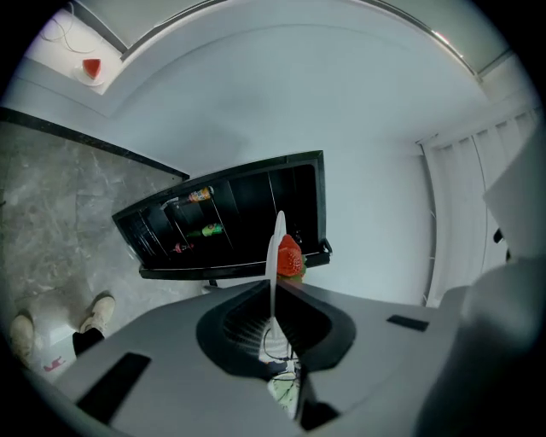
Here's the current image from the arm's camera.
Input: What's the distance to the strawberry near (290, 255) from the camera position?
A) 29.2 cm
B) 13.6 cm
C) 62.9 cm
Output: B
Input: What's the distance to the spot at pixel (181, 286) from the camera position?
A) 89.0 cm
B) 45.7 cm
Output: A
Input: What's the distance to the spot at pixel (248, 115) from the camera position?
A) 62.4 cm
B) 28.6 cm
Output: A
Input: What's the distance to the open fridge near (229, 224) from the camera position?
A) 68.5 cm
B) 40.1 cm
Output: A
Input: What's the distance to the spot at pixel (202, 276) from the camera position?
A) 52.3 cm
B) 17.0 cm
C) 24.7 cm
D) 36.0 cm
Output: A
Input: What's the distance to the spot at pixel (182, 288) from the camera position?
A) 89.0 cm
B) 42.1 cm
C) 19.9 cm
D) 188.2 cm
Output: A
